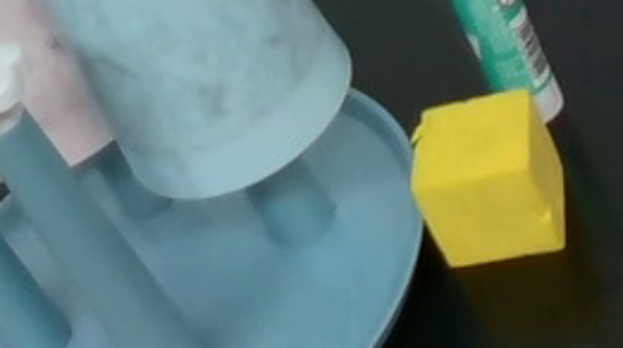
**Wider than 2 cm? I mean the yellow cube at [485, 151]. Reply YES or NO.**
YES

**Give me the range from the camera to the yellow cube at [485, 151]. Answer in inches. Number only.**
14.2

